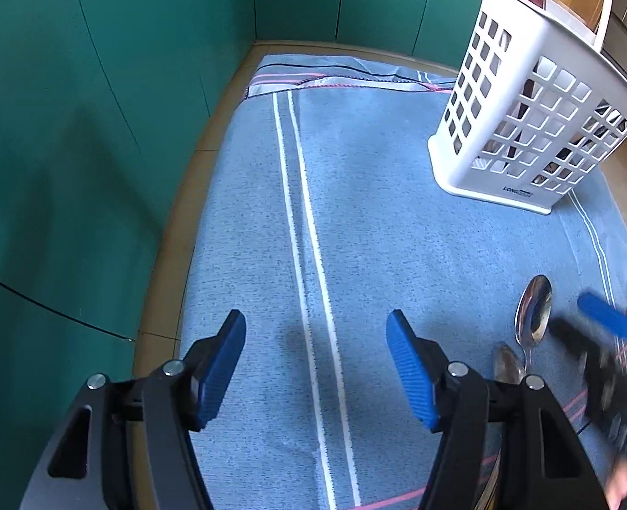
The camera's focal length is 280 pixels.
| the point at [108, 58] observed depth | 29.2 centimetres |
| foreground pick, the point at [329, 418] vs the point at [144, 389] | The point at [144, 389] |
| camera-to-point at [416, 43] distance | 111.4 centimetres |
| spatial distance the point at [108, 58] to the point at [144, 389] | 53.8 centimetres |
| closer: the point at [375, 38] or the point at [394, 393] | The point at [394, 393] |
